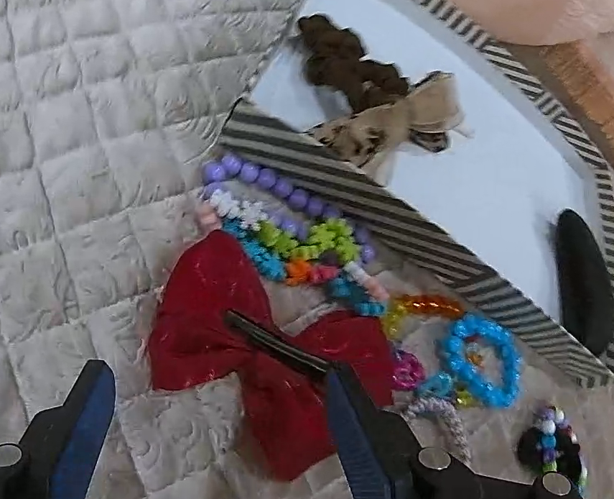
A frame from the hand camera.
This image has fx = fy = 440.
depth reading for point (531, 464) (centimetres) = 22.6
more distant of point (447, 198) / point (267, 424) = point (447, 198)
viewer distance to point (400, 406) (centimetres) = 20.1
